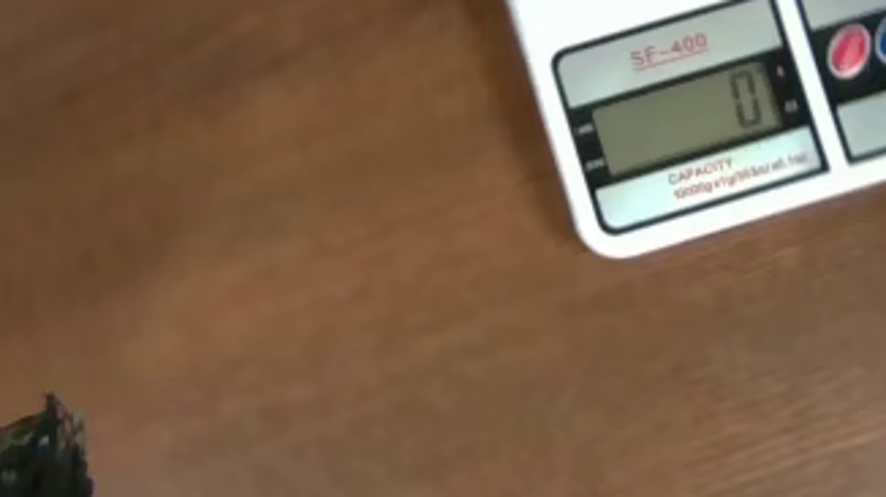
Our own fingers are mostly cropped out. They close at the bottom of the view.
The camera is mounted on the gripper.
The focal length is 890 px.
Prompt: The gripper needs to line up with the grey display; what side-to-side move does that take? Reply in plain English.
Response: That's 4.4 centimeters right.

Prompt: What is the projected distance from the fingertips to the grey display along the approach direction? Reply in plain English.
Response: 16.3 centimeters ahead.

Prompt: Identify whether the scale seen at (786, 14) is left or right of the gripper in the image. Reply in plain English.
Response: Right!

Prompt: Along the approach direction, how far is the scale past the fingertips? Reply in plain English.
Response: It's 17.9 centimeters.

